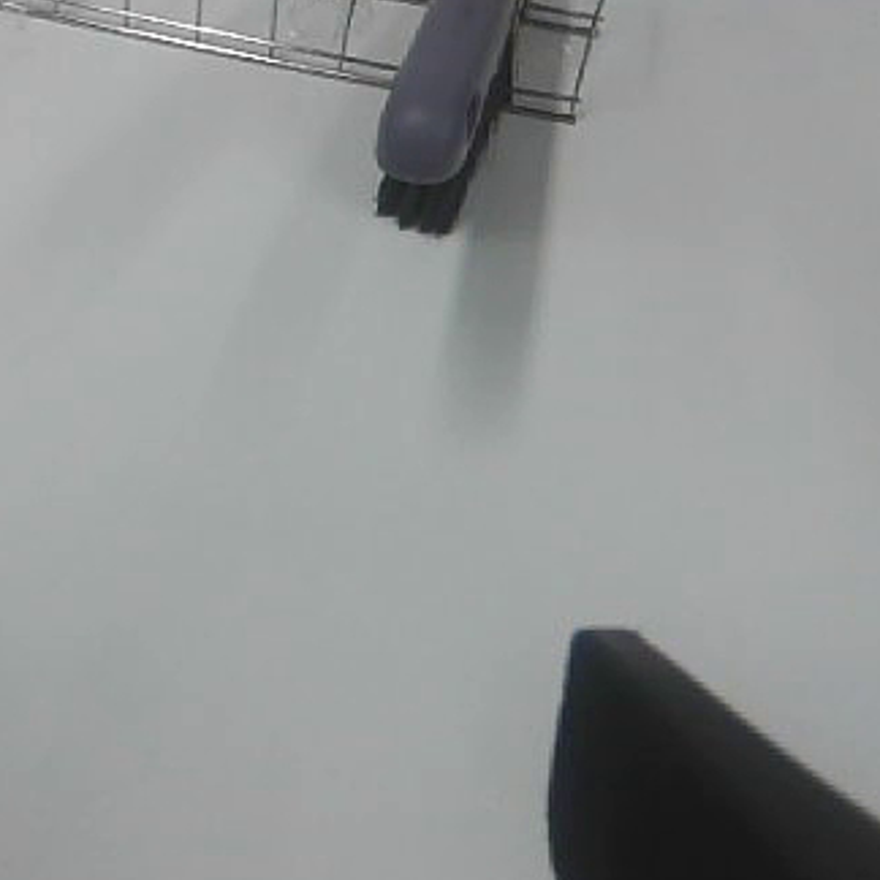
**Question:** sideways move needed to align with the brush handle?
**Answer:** My estimate is 6.4cm right.

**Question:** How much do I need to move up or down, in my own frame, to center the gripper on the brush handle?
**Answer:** Just 0.3cm up.

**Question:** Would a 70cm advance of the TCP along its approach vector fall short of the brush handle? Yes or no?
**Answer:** No.

